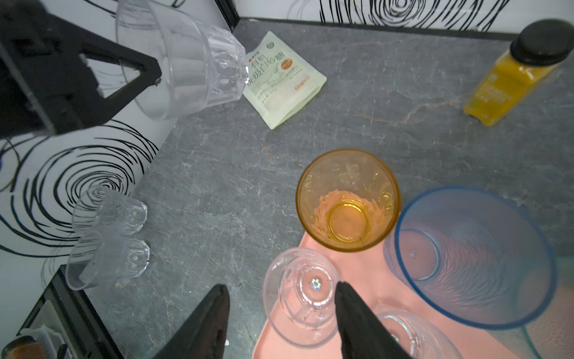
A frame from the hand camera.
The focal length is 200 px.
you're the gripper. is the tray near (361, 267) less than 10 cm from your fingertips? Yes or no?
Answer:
no
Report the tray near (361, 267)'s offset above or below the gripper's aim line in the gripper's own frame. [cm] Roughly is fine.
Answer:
13 cm down
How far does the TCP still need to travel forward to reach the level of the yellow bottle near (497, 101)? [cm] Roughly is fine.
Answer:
about 19 cm
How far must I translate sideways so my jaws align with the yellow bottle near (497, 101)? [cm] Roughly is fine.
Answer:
26 cm right
